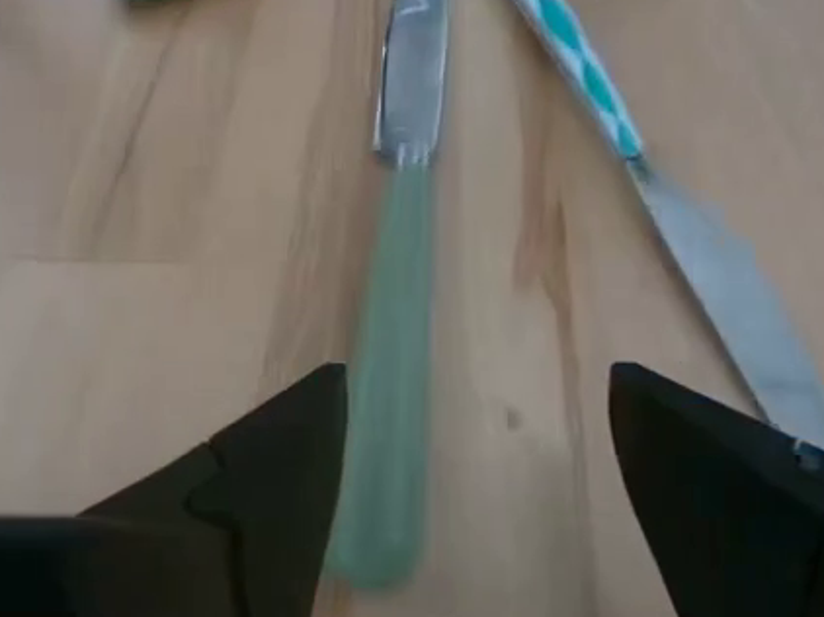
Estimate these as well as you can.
If a pan meant to centre the light blue patterned-handled knife at [713, 256] went the wrong way, which edge of the view would the light blue patterned-handled knife at [713, 256] drift toward, right or left?
=> right
Which fits the blank to make this false, farther from or closer to: 'the silver blade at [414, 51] is ___ the camera than the green-handled knife at [379, 518]'?
=> closer to
For a person standing opposite the camera and facing it, which side of the green-handled knife at [379, 518] is the light blue patterned-handled knife at [713, 256] on from their point of view, right or left?
=> left
With only the camera's flash as light, would the green-handled knife at [379, 518] receive more flash light than the silver blade?
=> yes
